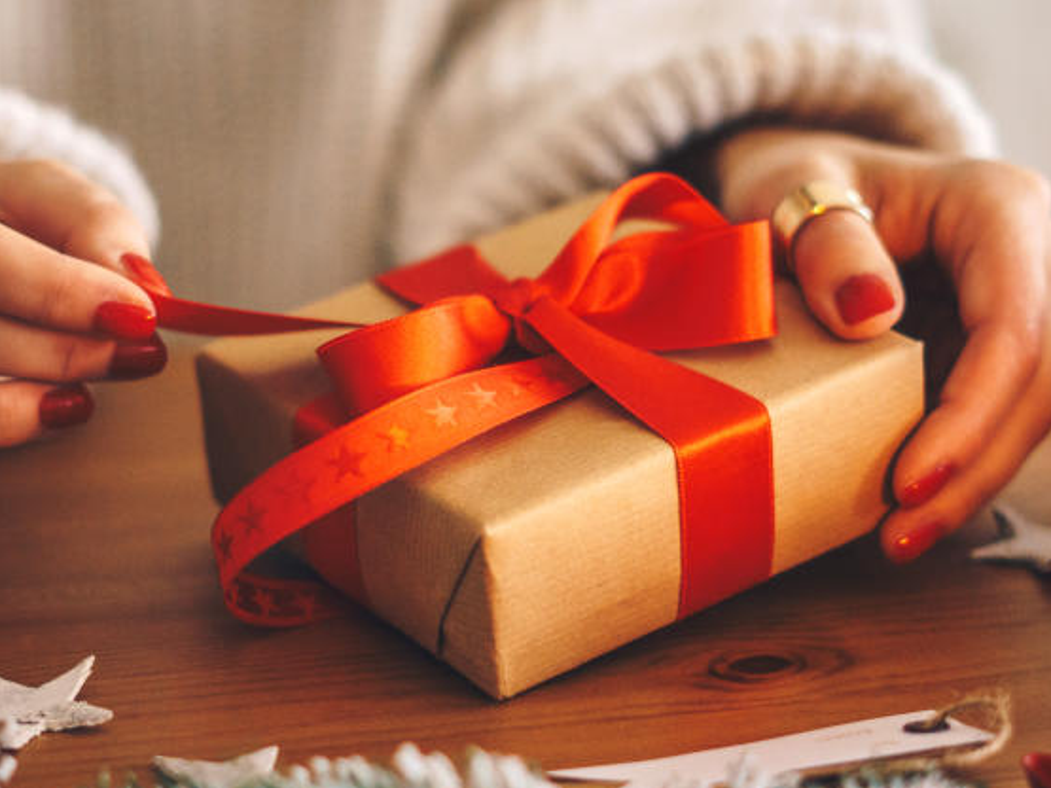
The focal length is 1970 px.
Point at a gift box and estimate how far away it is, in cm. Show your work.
Position in the image: (570, 463)
Opposite edges: (216, 491), (917, 402)
Size in pixels = sqrt((917 - 216)**2 + (491 - 402)**2) = 707 px
Real size ~ 17.8 cm
Distance = focal length * real size / size in pixels = 1970 * 17.8 / 707 = 49.6 cm
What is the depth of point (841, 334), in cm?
53.9
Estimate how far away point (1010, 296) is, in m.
0.580
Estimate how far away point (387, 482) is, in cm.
48.6
